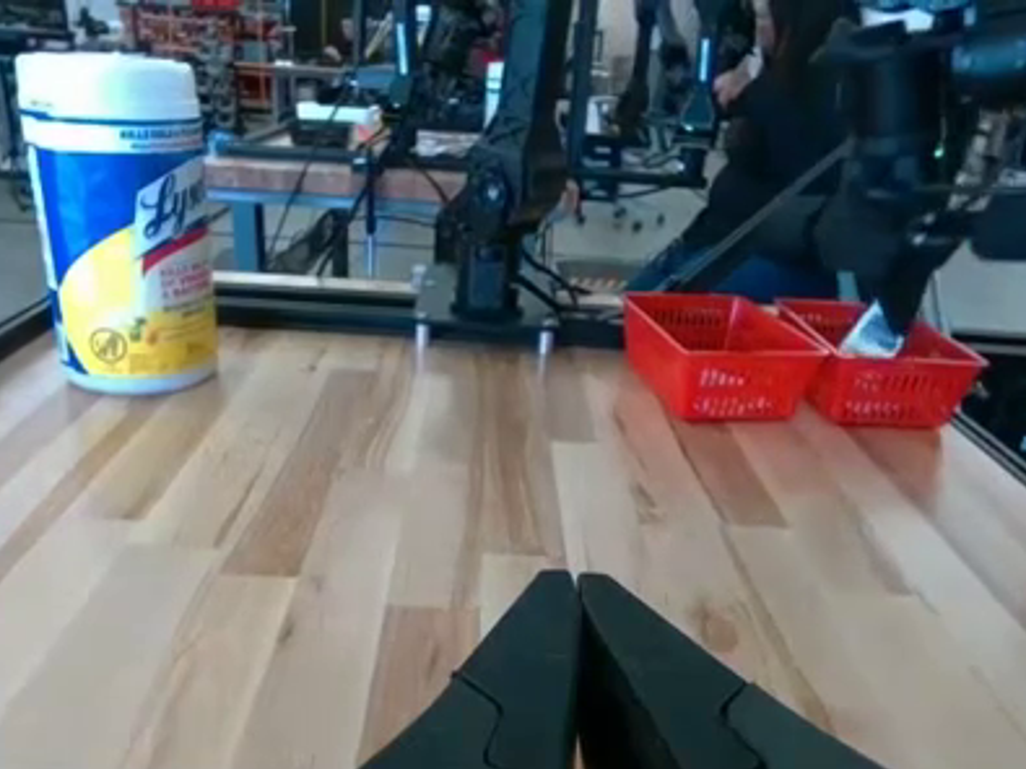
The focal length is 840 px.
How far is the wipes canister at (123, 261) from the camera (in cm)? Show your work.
Real span ≈ 21.0 cm
Edge pixels: (105, 57), (135, 393)
Span in the image = √((135 − 105)² + (393 − 57)²) = 337 px
Depth = focal length × real span ÷ span in the image = 840 × 21.0 ÷ 337 = 52.3 cm
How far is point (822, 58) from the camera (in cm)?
55.1
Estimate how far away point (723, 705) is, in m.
0.070
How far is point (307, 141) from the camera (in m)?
1.705
